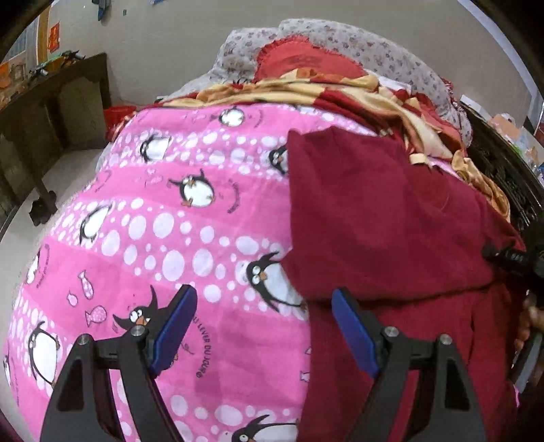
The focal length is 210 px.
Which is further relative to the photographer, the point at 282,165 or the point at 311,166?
the point at 282,165

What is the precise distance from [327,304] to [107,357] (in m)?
0.147

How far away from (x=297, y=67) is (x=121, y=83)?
4.197 feet

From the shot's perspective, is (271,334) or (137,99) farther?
(137,99)

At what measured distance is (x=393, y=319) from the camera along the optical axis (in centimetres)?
13.8

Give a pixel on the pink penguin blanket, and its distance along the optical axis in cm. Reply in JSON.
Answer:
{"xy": [163, 238], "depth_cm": 16.0}

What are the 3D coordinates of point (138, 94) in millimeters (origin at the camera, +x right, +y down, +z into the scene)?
(-852, -949, 1004)

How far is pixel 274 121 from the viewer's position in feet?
0.817

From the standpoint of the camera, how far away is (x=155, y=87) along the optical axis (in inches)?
38.51

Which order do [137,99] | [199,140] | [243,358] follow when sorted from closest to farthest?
[243,358]
[199,140]
[137,99]

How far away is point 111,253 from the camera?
141mm

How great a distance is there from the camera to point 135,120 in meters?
0.255

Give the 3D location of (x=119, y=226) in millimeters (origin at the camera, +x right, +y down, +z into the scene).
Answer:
(-127, -5, 153)

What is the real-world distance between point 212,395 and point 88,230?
182 millimetres

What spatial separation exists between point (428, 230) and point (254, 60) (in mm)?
819

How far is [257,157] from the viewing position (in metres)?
0.232

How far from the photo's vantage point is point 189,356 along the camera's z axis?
0.395 ft

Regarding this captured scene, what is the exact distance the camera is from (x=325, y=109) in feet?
0.923

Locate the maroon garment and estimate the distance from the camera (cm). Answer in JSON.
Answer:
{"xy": [391, 221], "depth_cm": 18.0}
